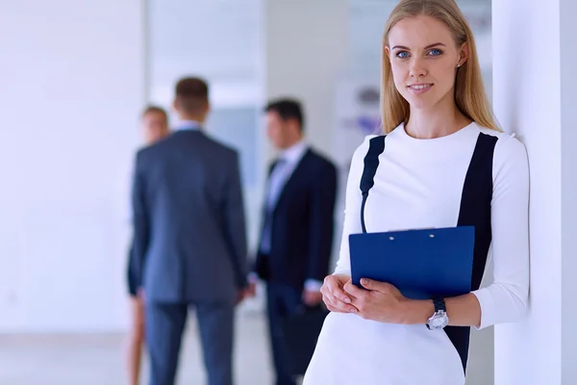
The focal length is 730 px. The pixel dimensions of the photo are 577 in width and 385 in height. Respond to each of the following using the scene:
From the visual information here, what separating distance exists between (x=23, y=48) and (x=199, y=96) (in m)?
3.24

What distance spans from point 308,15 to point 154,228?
155 inches

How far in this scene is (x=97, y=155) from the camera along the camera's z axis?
637cm

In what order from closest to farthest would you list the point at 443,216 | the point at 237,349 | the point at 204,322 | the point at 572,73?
the point at 572,73
the point at 443,216
the point at 204,322
the point at 237,349

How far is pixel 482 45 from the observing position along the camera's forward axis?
795 centimetres

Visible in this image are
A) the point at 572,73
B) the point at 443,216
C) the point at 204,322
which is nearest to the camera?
the point at 572,73

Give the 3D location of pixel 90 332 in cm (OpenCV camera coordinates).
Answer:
(-176, 125, 650)

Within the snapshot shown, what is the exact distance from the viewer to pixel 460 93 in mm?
1652

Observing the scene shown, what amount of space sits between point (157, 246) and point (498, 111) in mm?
2272

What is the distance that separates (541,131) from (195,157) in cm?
248

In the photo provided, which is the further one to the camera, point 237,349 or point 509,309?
point 237,349

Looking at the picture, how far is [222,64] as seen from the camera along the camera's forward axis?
1382cm

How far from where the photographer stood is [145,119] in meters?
4.74

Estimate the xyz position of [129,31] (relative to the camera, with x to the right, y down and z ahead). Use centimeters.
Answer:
(-140, -141, 640)

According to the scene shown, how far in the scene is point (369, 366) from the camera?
1512 mm

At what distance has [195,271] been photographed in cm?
371

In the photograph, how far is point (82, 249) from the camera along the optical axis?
6465 mm

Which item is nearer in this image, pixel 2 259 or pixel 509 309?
pixel 509 309

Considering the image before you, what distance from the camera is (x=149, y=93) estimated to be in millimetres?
6461

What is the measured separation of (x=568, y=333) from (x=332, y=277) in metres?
0.49

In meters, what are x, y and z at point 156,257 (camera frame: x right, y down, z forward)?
(-0.68, 0.33, 3.74)

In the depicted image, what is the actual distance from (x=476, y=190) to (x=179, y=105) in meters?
2.56

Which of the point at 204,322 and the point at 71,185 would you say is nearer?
the point at 204,322
